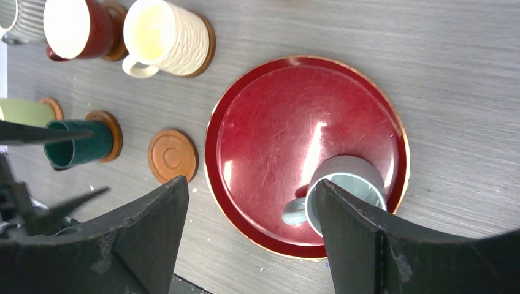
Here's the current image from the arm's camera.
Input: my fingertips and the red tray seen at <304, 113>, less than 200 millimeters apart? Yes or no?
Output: No
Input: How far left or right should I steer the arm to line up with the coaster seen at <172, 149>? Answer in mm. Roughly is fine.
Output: Left 152 millimeters
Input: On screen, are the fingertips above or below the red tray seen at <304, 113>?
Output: Below
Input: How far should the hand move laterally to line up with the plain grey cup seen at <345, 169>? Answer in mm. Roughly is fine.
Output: Right 109 millimeters
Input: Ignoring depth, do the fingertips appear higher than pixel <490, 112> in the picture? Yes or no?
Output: No
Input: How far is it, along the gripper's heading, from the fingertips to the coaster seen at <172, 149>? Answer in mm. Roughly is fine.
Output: Roughly 234 millimeters
